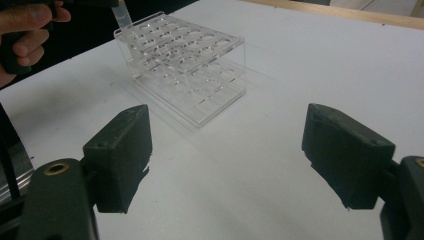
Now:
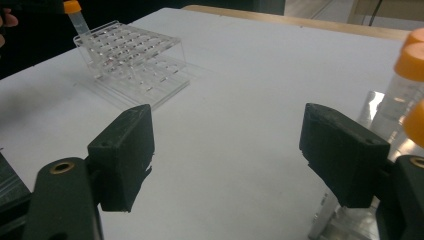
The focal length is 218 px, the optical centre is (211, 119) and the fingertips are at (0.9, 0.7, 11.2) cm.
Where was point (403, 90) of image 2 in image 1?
out of view
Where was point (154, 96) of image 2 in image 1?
[205, 108]
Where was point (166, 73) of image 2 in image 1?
[220, 80]
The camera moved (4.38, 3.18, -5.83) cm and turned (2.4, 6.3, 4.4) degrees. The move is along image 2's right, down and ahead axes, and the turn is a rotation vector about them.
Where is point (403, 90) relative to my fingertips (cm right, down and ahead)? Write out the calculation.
In image 1: out of view, so can't triangulate
Depth ~ 11.6 cm
Right of the camera = (x - centre x) * depth / focal length = (403 - 211) * 11.6 / 218 = 10.2 cm
Down from the camera = (y - centre y) * depth / focal length = (90 - 119) * 11.6 / 218 = -1.5 cm
Offset = (right, down, depth) - fingertips = (10.2, -1.5, 11.6) - (0.9, 0.7, 11.2) = (9.3, -2.2, 0.4) cm
If I closed now, would that point be between the fingertips? no
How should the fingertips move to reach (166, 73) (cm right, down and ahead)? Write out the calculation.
In image 1: (220, 80)
Lens distortion: small
Without the rotation = (220, 80) rotated by (-2.4, -6.3, -4.4) degrees = (193, 90)
Disparity in x = 193 - 166 = 27 px
Pixels from centre = 193 - 211 = -18 px
Depth = (focal length * move right - pixels from centre * move ahead) / disparity = (218 * 4.38 - (-18) * (-5.83)) / 27 = (954.84 - 104.94) / 27 = 849.9 / 27 = 31.5 cm
Right of the camera = (x - centre x) * depth / focal length = (166 - 211) * 31.5 / 218 = -6.5 cm
Down from the camera = (y - centre y) * depth / focal length = (73 - 119) * 31.5 / 218 = -6.6 cm
Offset = (right, down, depth) - fingertips = (-6.5, -6.6, 31.5) - (0.9, 0.7, 11.2) = (-7.4, -7.3, 20.3) cm
If I closed now, would that point be between the fingertips? no
